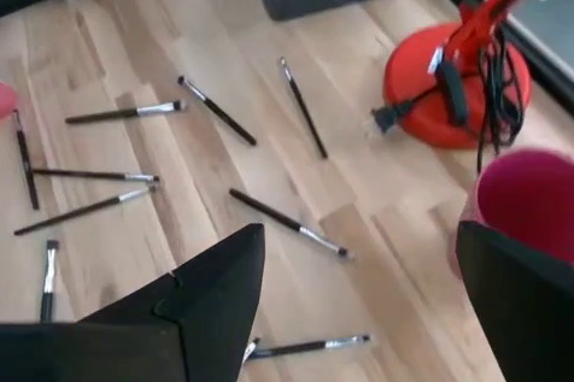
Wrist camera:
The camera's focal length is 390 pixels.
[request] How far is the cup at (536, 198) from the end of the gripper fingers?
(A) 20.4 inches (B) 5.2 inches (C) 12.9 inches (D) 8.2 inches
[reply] D
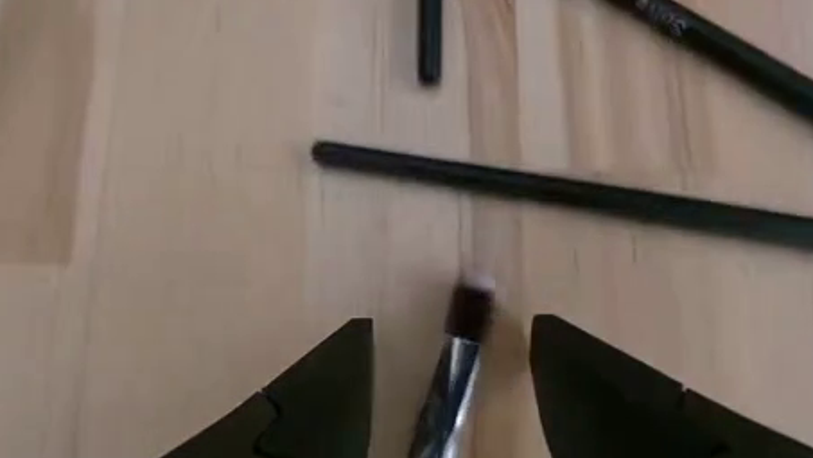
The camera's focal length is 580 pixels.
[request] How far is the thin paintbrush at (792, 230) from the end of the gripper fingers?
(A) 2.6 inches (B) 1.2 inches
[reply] A
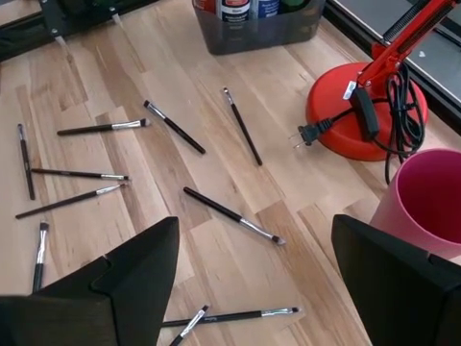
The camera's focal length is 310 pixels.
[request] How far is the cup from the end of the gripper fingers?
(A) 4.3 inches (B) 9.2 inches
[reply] B
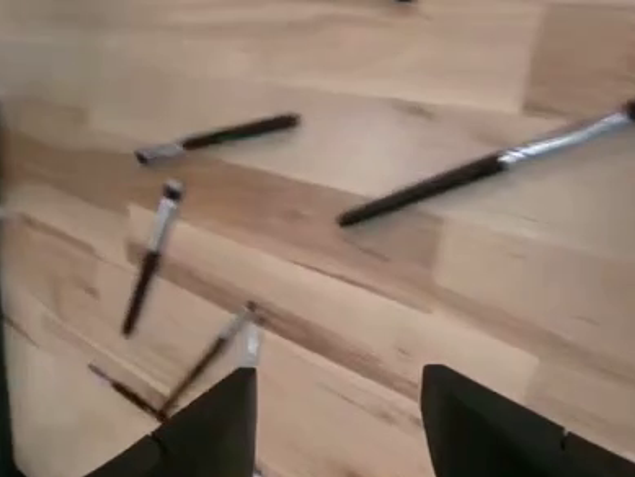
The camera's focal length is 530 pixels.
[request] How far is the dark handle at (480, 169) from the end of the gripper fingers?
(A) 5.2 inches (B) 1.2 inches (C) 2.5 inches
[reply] A
